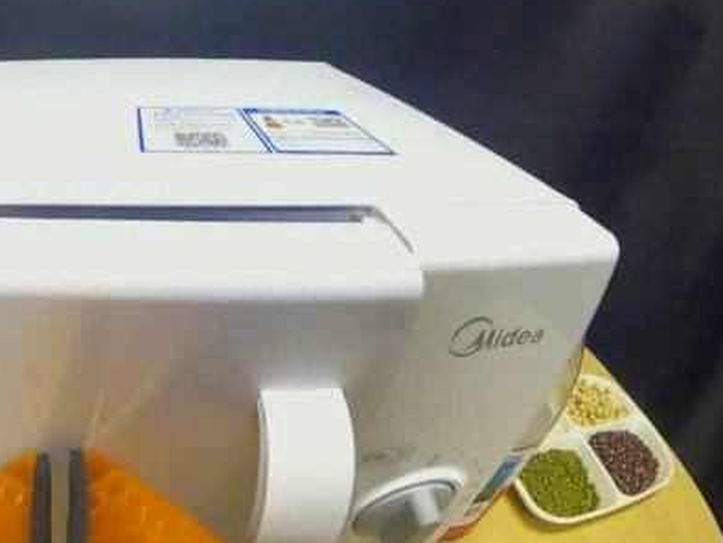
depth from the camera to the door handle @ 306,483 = 12 centimetres.
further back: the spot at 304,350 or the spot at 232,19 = The spot at 232,19.
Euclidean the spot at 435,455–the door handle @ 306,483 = 6 centimetres.
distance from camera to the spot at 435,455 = 17 centimetres.
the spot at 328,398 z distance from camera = 13 centimetres.
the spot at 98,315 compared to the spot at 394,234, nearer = The spot at 98,315.
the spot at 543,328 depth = 15 centimetres.
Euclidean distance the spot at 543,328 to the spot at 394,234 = 5 centimetres.
